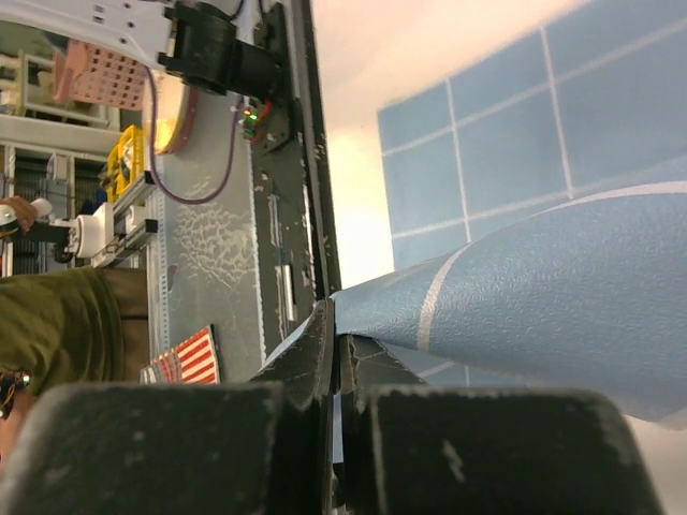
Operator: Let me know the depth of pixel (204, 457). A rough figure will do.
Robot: About 3 cm
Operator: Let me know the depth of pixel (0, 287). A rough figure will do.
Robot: About 98 cm
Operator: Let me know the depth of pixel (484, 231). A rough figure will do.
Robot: About 34 cm
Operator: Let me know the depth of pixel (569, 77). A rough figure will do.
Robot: About 29 cm
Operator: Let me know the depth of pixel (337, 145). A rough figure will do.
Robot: About 47 cm
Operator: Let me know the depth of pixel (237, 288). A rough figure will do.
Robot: About 62 cm
